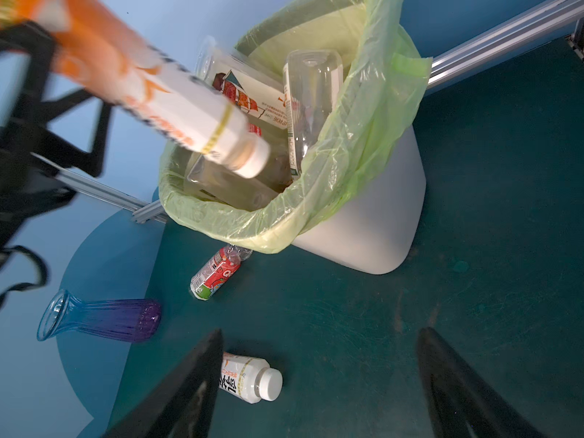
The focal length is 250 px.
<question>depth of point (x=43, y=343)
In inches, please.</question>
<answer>about 27.7 inches</answer>
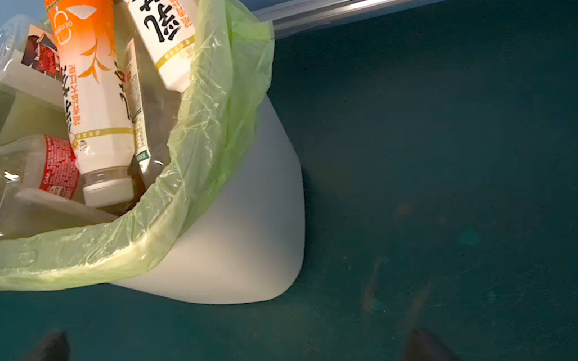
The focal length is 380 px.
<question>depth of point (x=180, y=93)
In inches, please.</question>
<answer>about 11.6 inches</answer>
